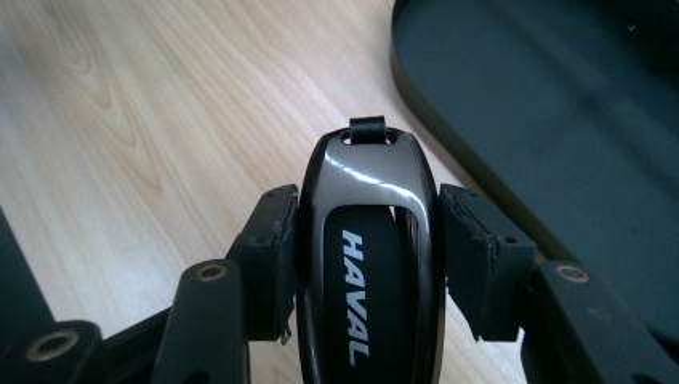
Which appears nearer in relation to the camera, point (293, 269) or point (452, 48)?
point (293, 269)

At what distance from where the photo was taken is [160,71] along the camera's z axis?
0.258 m

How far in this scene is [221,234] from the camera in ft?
0.739

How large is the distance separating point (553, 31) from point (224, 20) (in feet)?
0.776

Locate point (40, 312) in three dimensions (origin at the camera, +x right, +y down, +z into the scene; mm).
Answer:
(-192, 78, 223)

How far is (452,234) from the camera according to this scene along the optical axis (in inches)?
3.43

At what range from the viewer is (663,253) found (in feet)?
0.654

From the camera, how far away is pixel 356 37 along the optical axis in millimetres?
251

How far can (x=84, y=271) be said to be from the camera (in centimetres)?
22.7

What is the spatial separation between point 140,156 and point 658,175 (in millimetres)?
336

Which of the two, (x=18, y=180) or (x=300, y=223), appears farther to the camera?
(x=18, y=180)

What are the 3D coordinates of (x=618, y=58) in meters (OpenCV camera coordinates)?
(0.186, -0.088, 0.229)

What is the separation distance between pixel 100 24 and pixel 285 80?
0.533 ft

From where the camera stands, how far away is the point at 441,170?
0.732 ft

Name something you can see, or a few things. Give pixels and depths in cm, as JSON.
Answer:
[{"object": "glossy black car key fob", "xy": [369, 232], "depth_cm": 8.8}]

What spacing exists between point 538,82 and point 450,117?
0.209 ft

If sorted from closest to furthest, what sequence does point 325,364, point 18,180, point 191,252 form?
point 325,364
point 191,252
point 18,180

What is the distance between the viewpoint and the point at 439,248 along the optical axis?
0.296 feet
